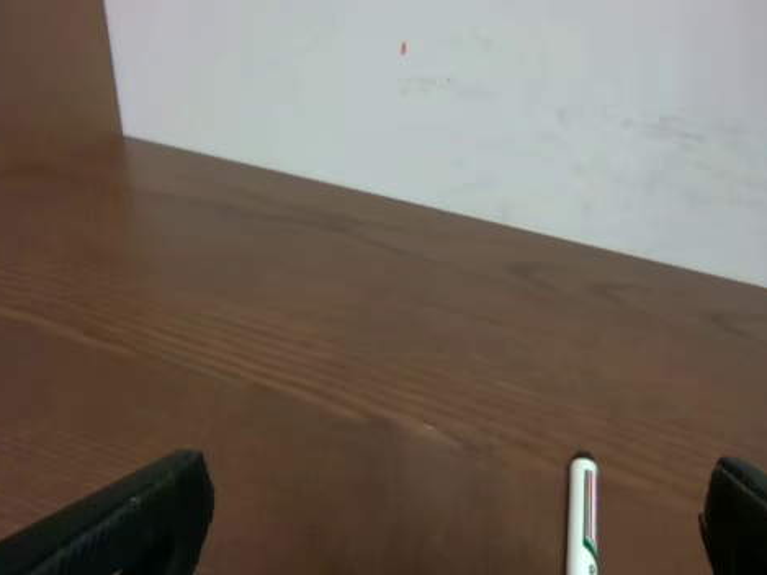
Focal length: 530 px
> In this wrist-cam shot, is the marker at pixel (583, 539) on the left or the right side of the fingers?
right
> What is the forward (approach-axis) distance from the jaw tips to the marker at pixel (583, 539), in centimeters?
11.4
